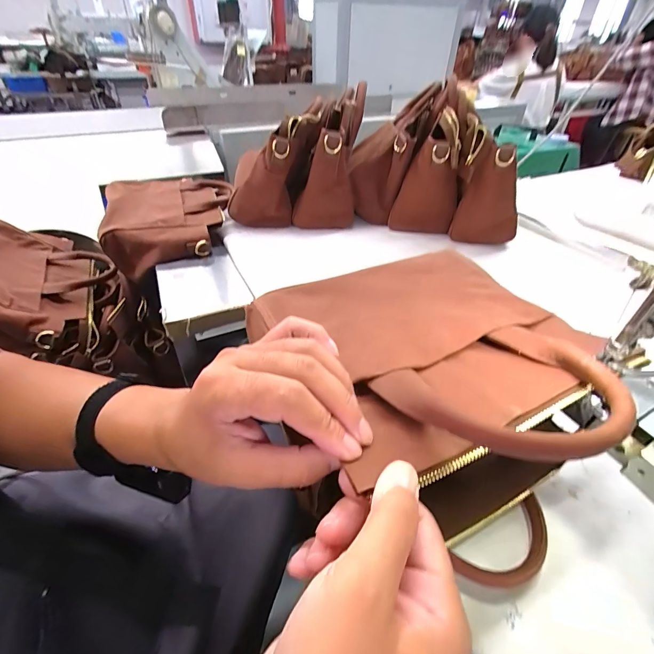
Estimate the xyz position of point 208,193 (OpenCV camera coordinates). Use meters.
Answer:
(-0.247, -0.279, 0.742)

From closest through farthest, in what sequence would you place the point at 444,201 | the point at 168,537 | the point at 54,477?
the point at 168,537
the point at 54,477
the point at 444,201

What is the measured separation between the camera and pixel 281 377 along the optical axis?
186mm

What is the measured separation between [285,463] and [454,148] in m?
0.559

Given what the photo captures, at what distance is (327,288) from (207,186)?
21.61 inches

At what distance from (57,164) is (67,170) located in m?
0.040

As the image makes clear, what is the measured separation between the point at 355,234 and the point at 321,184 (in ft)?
0.378

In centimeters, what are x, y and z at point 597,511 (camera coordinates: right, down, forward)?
(23.2, 15.9, 30.5)

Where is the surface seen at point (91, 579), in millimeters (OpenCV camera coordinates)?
(-218, 234, 328)

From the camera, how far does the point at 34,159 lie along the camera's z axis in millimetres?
1416

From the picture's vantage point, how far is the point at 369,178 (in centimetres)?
65.1

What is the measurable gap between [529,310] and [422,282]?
0.098 metres

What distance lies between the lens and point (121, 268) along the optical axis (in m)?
0.628

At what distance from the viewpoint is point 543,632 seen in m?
0.241

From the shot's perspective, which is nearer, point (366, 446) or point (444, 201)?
point (366, 446)

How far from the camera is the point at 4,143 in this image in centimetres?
136.0

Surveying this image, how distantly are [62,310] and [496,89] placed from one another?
2596 mm

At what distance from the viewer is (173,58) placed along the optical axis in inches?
66.02

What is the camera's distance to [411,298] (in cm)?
34.0

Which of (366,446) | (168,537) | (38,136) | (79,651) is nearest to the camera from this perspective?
(366,446)

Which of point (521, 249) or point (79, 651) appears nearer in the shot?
point (79, 651)

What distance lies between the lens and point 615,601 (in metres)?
0.254

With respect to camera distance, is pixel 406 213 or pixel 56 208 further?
pixel 56 208
